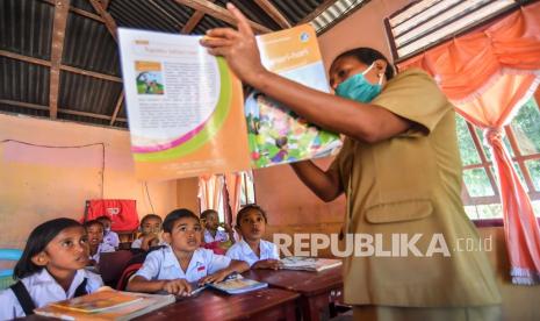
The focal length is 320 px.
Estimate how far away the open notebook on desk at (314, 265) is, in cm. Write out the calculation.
Opposite edges: (279, 262), (341, 265)
Real size ≈ 39.9 cm
Apparent size = √((341 - 279)² + (265 - 262)²) = 62 px
Depth = focal length × real size / apparent size = 320 × 39.9 / 62 = 205.9 cm
